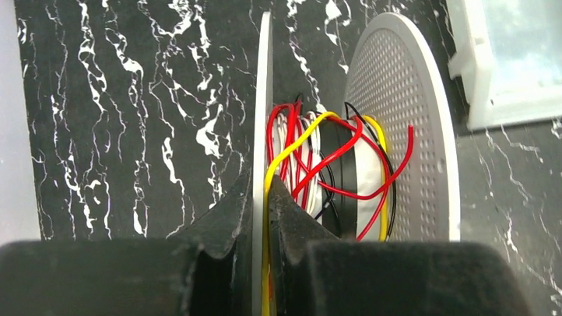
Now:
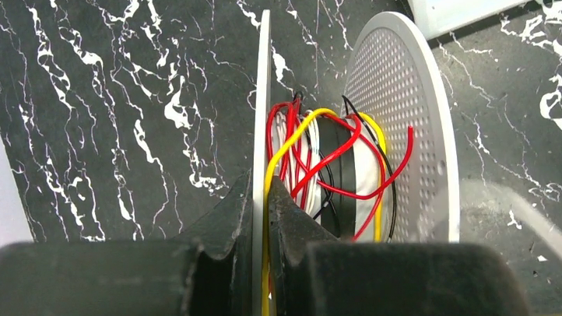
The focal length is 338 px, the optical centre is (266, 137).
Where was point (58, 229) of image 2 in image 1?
[67, 227]
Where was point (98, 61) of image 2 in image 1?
[139, 70]
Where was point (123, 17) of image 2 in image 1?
[172, 32]
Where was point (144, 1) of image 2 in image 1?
[196, 21]
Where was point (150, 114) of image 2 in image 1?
[181, 134]
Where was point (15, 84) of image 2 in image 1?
[51, 74]
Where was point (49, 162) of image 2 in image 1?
[70, 158]
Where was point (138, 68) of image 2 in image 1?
[177, 86]
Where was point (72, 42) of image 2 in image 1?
[117, 45]
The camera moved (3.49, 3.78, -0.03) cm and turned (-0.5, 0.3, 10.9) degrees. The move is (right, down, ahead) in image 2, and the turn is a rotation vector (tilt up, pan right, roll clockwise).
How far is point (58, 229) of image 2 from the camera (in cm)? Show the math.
Match in image 1: (67, 227)
Lens distortion: small
With the camera's turn undone = (67, 227) rotated by (0.5, -0.3, -10.9) degrees = (86, 260)
Shift in y = 260 - 229 = 31 px
Pixels from centre = 260 - 137 = 123 px
Depth = (focal length * move down - pixels from centre * move ahead) / shift = (338 * 3.78 - 123 * (-0.03)) / 31 = (1277.64 - (-3.69)) / 31 = 1281.33 / 31 = 41.3 cm
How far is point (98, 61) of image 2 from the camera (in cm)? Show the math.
Match in image 1: (139, 70)
Lens distortion: small
With the camera's turn undone = (139, 70) rotated by (0.5, -0.3, -10.9) degrees = (126, 92)
Shift in y = 92 - 61 = 31 px
Pixels from centre = 92 - 137 = -45 px
Depth = (focal length * move down - pixels from centre * move ahead) / shift = (338 * 3.78 - (-45) * (-0.03)) / 31 = (1277.64 - 1.35) / 31 = 1276.29 / 31 = 41.2 cm
